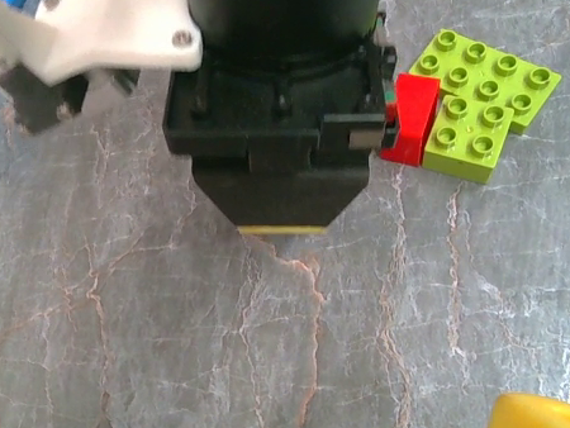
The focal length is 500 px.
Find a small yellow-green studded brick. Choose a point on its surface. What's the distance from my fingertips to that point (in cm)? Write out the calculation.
Where the fingertips would meet: pixel (239, 414), depth ≈ 9.4 cm
Small yellow-green studded brick: pixel (471, 70), depth ≈ 24.8 cm
Ahead = object depth − fingertip depth = 24.8 − 9.4 = 15.4 cm
Right of the fingertips ≈ 11.8 cm
Down from the fingertips ≈ -11.5 cm
Total distance = √(ahead² + right² + down²) = √(15.4² + 11.8² + (-11.5)²) = 22.6 cm
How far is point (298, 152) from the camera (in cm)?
13.8
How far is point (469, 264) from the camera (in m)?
0.229
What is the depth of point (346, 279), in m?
0.243
